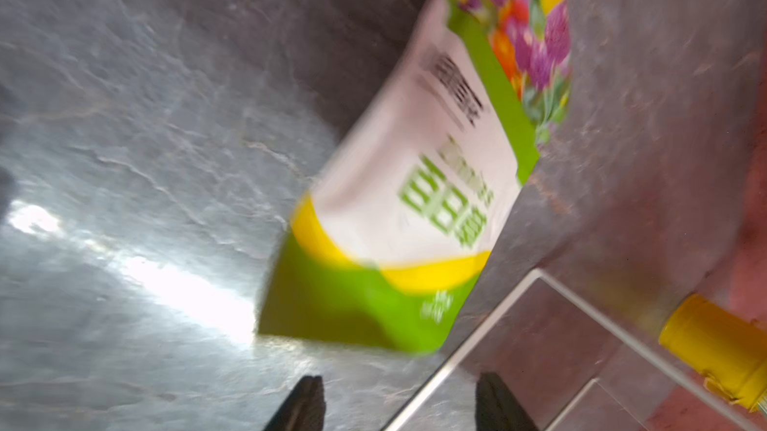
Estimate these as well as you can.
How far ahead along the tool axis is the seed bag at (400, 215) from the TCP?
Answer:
about 3.6 centimetres
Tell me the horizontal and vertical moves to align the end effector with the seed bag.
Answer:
right by 0.1 centimetres, up by 3.4 centimetres
